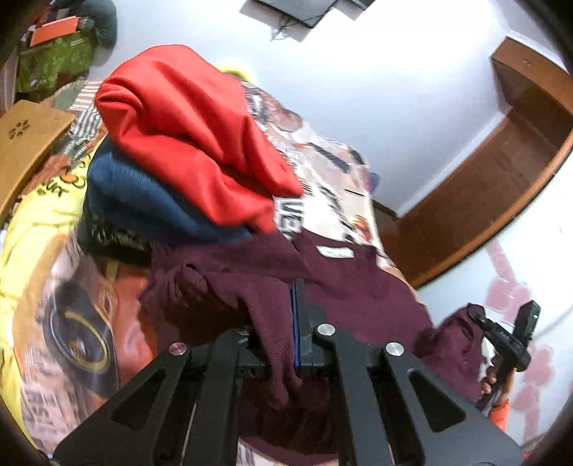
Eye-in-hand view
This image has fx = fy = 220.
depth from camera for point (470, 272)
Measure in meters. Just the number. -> 1.010
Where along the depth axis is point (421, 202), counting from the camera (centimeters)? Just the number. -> 204.6
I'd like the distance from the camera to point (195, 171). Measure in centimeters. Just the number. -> 16.7
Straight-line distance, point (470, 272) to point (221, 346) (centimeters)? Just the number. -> 152.7
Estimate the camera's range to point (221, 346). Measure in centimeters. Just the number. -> 6.9
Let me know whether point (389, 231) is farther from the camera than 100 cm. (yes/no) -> Yes.
